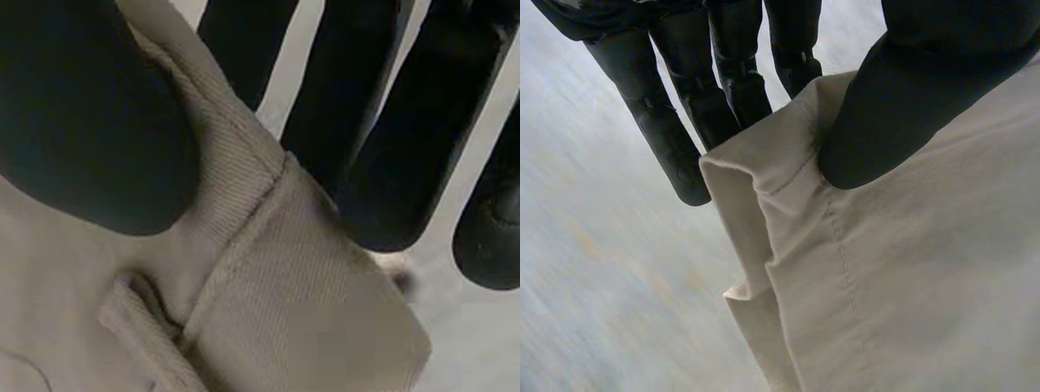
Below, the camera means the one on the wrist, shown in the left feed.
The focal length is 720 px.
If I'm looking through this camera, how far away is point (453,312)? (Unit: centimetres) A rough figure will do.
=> 53 centimetres or so.
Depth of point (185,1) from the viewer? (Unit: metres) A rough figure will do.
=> Maybe 0.65 metres.
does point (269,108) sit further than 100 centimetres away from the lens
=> no
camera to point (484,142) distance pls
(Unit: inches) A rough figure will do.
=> About 22 inches.
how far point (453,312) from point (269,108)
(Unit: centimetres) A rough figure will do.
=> roughly 23 centimetres
